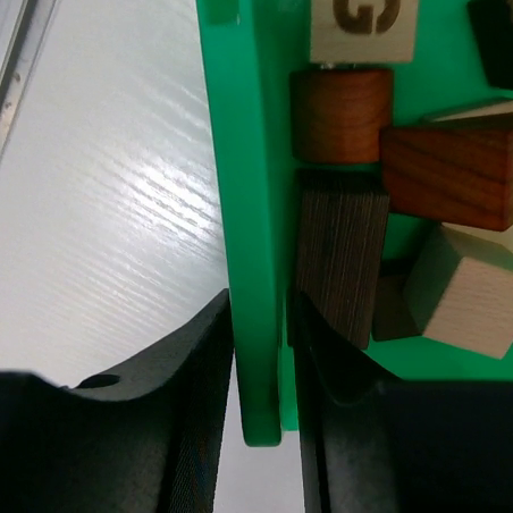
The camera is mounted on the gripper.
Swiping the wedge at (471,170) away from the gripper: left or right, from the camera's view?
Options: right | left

right

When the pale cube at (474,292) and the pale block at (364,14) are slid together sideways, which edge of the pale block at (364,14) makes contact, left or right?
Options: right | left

right

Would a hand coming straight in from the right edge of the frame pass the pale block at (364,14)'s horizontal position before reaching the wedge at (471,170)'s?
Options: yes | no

no

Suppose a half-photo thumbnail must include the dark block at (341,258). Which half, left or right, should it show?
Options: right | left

right

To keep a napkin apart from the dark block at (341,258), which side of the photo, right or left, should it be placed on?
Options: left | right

left

